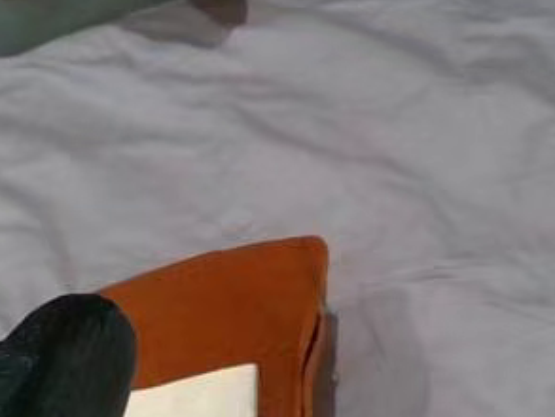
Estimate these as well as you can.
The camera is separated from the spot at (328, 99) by 0.671 metres.
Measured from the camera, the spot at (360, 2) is 0.783 metres away.
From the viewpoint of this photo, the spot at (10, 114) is 0.808 metres away.
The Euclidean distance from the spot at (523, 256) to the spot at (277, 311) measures 0.182 metres.
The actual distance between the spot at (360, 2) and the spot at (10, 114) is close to 0.376 metres.
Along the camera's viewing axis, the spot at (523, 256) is 0.474 metres out.
